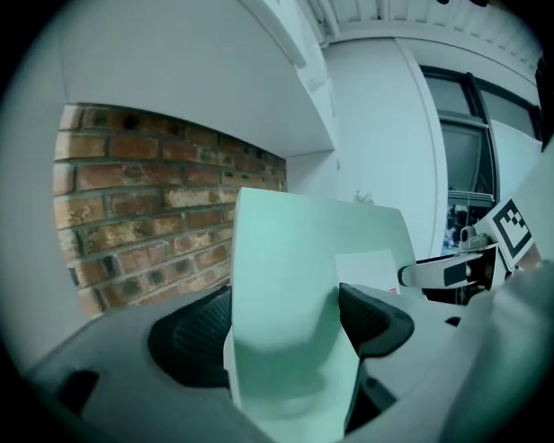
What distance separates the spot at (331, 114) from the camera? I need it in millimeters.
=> It's about 455 millimeters away.
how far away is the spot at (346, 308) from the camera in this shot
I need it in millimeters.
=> Around 72 millimeters.
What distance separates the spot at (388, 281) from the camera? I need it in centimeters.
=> Looks like 11.0 centimeters.
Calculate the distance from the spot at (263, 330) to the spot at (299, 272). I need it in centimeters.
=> Close to 4.3 centimeters.
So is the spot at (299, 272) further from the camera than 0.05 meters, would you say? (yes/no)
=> yes
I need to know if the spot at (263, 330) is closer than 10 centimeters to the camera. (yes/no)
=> yes
